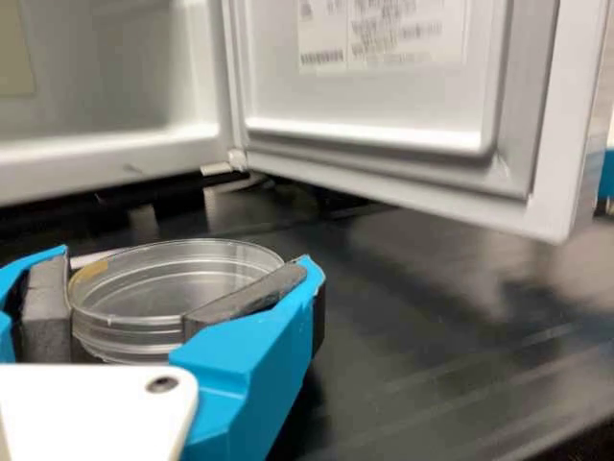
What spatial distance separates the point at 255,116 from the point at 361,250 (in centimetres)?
19.5

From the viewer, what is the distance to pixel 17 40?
1.840 ft

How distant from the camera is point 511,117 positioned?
22.3cm

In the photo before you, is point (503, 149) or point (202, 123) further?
point (202, 123)

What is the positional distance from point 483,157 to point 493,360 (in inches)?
4.21

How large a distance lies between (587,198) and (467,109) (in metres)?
0.076

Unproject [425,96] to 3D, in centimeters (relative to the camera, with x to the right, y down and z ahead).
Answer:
(7.4, -7.9, 26.3)

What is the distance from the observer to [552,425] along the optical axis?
161mm

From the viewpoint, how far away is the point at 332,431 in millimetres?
162

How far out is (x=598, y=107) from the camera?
196 mm

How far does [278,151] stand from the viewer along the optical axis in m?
0.414

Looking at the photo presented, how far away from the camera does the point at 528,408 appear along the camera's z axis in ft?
0.555

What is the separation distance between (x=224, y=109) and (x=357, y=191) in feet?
0.718

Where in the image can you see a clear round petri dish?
(174, 289)

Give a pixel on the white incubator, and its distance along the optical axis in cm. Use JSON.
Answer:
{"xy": [116, 155], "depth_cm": 39.8}

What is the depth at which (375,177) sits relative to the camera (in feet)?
1.038

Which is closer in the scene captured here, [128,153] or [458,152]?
[458,152]

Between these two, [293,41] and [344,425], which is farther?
[293,41]

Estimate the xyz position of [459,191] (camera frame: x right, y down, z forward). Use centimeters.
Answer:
(9.4, -2.1, 26.0)
